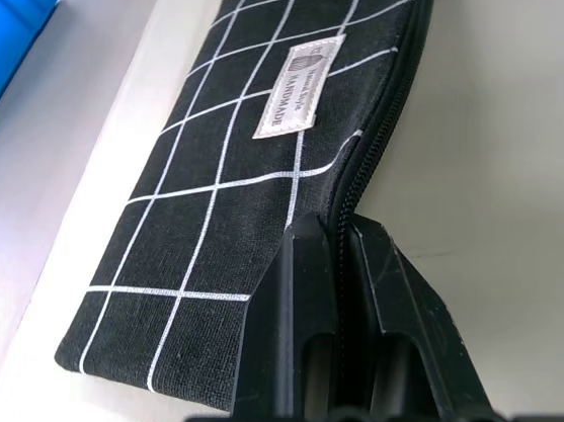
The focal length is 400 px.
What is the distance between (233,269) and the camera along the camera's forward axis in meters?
0.125

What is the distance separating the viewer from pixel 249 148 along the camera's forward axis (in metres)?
0.149

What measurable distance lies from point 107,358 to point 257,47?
0.480 ft

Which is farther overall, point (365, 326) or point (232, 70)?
point (232, 70)

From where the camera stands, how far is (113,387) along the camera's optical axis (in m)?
0.148

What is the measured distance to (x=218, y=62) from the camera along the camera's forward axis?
0.201m

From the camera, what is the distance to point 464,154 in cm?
11.7

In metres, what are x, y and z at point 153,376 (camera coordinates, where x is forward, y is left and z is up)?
(0.124, 0.039, -0.051)

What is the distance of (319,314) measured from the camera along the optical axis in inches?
2.44

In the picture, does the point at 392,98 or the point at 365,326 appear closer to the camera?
the point at 365,326

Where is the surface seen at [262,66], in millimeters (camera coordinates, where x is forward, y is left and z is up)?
(176, 8, 64)

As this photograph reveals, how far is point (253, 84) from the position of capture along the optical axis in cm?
17.2

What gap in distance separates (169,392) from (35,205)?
0.200m

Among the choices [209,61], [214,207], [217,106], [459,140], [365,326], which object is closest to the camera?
[365,326]

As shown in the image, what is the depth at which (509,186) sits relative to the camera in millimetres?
110

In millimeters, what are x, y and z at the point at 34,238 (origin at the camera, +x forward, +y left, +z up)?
(244, 149, -16)

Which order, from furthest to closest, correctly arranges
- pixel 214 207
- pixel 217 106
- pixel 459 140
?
1. pixel 217 106
2. pixel 214 207
3. pixel 459 140

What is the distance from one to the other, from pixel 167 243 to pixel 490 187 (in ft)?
0.363

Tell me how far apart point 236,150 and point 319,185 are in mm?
50

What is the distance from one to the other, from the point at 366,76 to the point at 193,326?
9.6 centimetres

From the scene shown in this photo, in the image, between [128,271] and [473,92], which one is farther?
[128,271]

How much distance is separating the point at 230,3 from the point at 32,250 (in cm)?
18.7

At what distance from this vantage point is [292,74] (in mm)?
160
